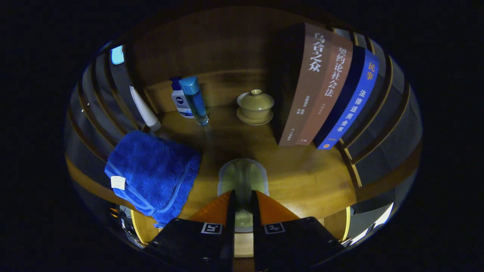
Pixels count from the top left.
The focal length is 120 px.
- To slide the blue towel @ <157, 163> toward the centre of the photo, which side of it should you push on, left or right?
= left
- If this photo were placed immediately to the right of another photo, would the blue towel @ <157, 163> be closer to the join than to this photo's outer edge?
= yes
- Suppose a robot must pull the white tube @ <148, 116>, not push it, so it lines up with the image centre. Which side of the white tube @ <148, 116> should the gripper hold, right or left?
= right
